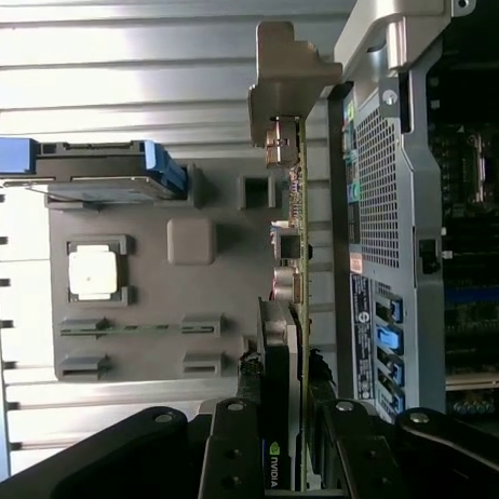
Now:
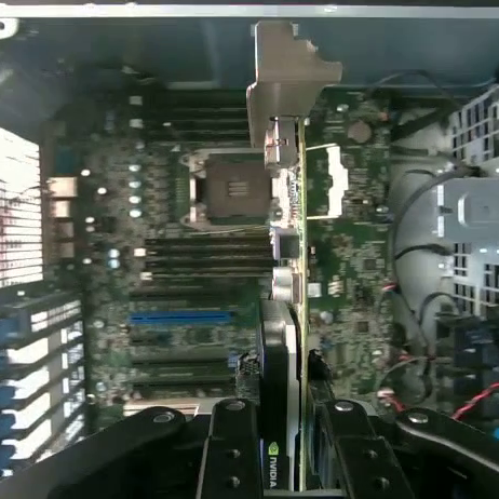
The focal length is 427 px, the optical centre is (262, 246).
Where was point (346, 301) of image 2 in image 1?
out of view
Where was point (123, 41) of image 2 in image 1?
out of view
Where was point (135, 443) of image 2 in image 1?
on the gripper
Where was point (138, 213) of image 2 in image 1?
hidden
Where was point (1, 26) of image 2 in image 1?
[463, 3]
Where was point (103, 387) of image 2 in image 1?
hidden
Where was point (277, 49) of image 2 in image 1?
moved
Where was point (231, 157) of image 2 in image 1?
out of view
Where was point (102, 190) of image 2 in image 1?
hidden
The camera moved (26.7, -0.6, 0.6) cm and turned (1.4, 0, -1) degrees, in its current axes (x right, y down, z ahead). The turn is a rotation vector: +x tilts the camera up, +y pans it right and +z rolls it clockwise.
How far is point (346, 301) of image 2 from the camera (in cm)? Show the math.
Same point in image 1: out of view, so can't triangulate
Depth ≈ 39.8 cm
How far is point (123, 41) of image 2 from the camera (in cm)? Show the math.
Same point in image 1: out of view, so can't triangulate
Depth ≈ 29.1 cm
